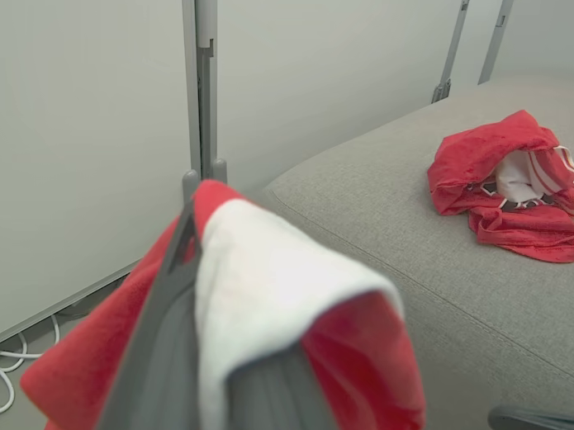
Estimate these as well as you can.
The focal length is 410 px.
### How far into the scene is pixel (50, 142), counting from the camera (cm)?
57.9

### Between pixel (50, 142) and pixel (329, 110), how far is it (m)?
0.742

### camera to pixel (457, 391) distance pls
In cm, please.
45.2

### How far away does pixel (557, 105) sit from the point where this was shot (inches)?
34.5

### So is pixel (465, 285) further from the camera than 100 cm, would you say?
no

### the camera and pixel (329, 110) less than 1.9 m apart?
yes

